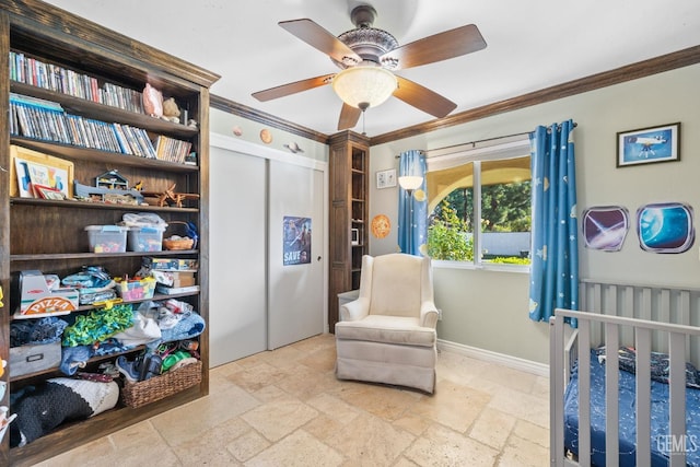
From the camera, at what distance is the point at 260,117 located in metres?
3.09

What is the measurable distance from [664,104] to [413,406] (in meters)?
2.75

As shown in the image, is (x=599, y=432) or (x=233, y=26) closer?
(x=599, y=432)

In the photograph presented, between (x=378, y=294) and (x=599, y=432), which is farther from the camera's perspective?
(x=378, y=294)

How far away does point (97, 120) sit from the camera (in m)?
1.98

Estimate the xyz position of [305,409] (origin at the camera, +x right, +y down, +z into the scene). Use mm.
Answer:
(-305, 1211, 2123)

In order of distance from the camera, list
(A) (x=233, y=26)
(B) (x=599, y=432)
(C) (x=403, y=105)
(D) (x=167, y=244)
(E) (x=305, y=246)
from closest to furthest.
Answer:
(B) (x=599, y=432) → (A) (x=233, y=26) → (D) (x=167, y=244) → (C) (x=403, y=105) → (E) (x=305, y=246)

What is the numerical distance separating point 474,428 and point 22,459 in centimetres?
251

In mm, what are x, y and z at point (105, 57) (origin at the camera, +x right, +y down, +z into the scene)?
(-1459, -1051, 1843)

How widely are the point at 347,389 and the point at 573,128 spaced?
275cm

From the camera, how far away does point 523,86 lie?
2564 mm

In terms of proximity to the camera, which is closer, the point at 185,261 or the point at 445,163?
the point at 185,261

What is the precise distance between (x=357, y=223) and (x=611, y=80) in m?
2.67

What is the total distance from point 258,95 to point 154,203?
108cm

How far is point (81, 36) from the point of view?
1738mm

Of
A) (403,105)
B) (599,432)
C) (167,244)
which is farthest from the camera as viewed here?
(403,105)

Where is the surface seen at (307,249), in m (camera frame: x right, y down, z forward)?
(-0.49, 0.19, 3.62)

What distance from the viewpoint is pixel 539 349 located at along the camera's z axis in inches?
106

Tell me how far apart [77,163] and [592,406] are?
330 cm

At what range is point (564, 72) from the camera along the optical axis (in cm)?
233

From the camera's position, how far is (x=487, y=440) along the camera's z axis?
5.92 ft

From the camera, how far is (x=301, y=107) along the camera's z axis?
116 inches

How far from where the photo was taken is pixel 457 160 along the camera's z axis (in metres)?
3.22
